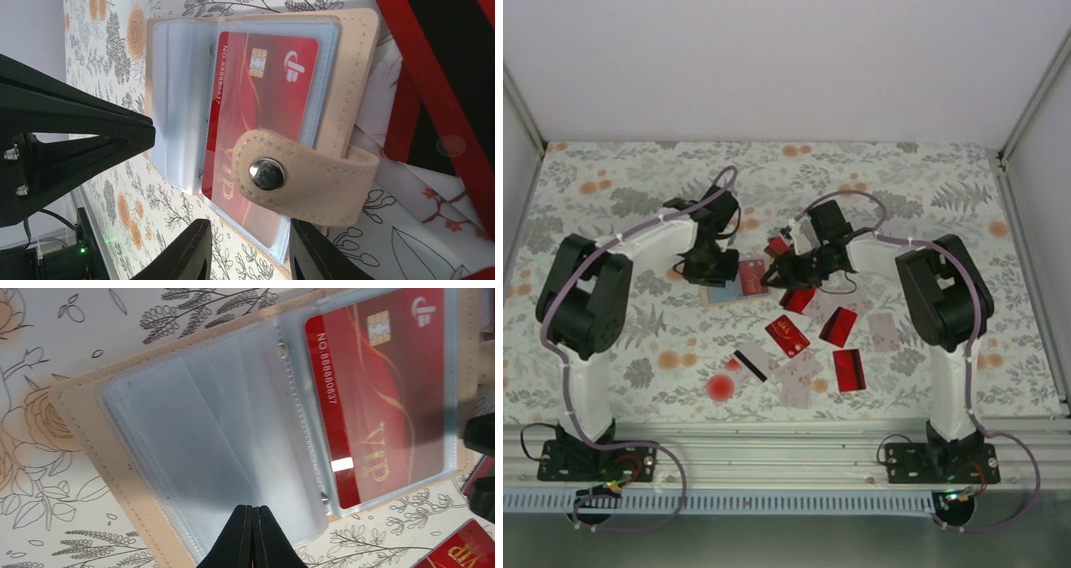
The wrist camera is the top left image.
the snap strap seen at column 304, row 175 depth (from camera) (mm):
63
distance from camera to the point at column 380, row 168 (mm):
78
the point at column 52, row 222 camera range (mm):
663
real distance the point at column 422, row 212 to the snap strap seen at column 304, row 175 (mm):
39
the point at column 52, row 222 → the point at column 55, row 63 length (mm):
427
viewer distance to the point at column 428, row 231 (mm):
71
lens-to-point at column 426, row 120 distance (mm):
66
the point at column 422, row 212 range from camera (mm):
71
